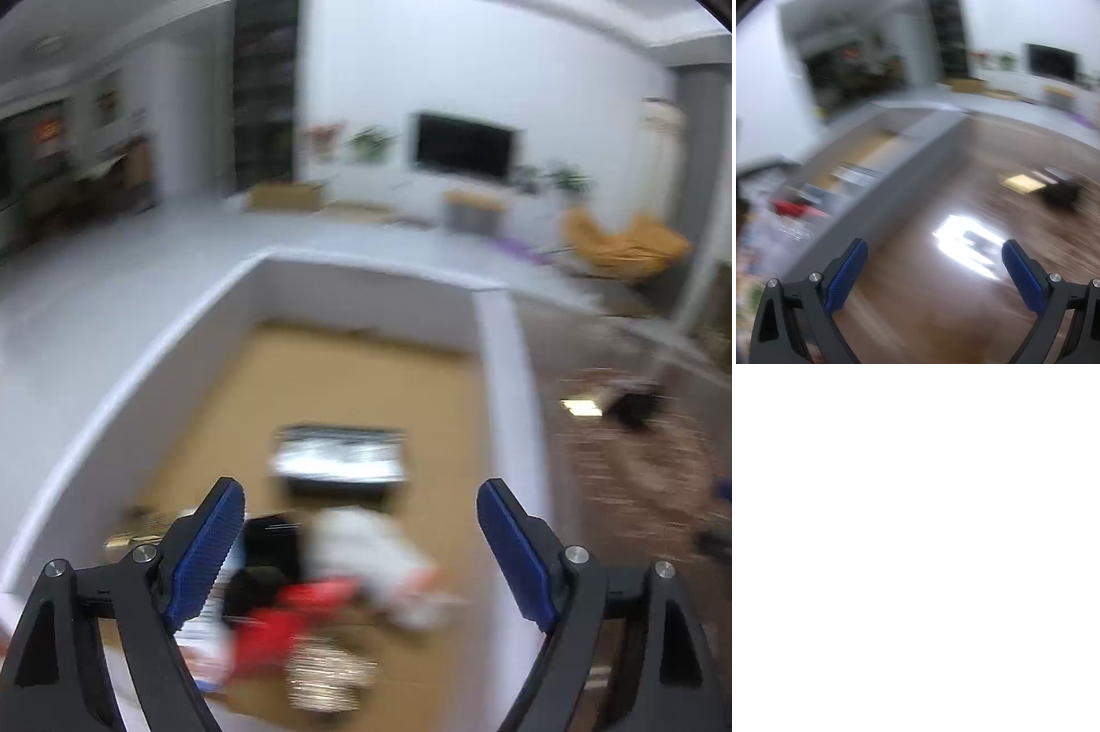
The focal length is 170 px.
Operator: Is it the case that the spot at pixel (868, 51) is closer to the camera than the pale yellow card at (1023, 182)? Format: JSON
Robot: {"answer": false}
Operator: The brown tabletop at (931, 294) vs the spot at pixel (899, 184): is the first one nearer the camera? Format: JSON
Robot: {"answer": true}
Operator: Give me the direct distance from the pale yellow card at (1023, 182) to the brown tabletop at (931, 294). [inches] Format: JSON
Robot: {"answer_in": 10.4}
